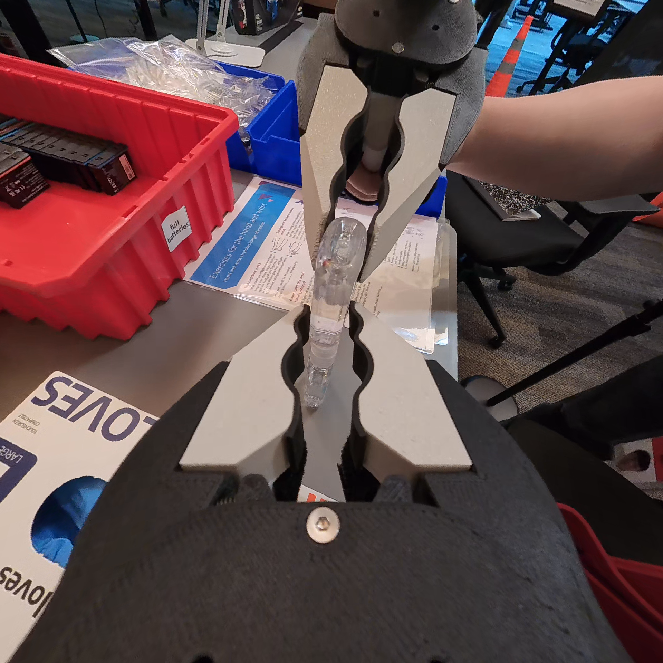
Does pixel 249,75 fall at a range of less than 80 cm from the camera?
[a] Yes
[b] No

a

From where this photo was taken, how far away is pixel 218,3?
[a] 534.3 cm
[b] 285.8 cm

b

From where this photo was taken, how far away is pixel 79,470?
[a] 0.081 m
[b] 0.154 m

b

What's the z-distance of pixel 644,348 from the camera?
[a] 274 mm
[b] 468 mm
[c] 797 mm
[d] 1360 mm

d

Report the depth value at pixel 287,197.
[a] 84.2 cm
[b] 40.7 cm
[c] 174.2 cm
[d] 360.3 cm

b

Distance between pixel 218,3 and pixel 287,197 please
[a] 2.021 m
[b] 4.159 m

b

